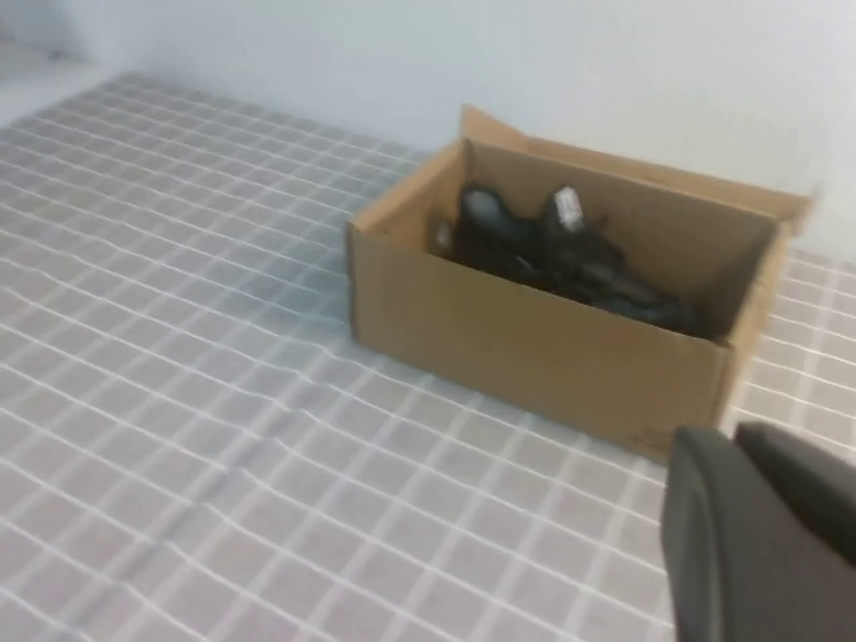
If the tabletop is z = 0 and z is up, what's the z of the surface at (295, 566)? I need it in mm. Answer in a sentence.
It's 0 mm up.

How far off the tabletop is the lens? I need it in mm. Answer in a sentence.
The camera is at 463 mm.

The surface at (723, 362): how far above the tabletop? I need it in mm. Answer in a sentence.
Its height is 114 mm.

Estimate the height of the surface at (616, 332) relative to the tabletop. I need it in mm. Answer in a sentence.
It's 111 mm up.

